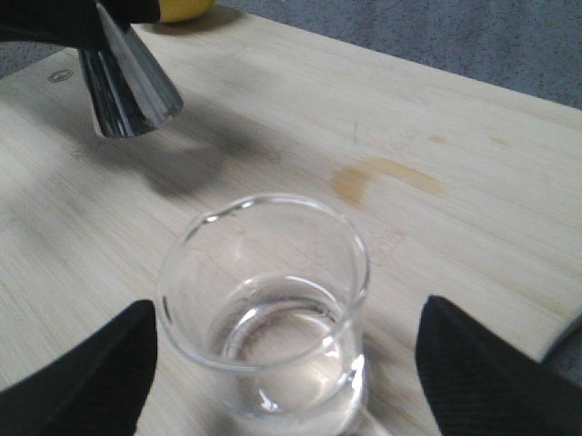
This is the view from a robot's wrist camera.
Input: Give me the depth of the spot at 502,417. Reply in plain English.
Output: 7.5 centimetres from the camera.
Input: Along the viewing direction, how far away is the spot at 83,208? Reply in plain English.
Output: 21.7 centimetres, roughly.
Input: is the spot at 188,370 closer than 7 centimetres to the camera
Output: No
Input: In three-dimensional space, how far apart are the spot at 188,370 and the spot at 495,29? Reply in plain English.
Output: Around 31.1 centimetres, point to point.
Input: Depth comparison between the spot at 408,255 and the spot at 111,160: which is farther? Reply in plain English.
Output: My answer is the spot at 111,160.
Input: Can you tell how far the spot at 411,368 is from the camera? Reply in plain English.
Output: Somewhere near 14.1 centimetres.
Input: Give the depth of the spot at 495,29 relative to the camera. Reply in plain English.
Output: Approximately 32.5 centimetres.
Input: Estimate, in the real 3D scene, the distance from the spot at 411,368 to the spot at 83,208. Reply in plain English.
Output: Approximately 16.6 centimetres.
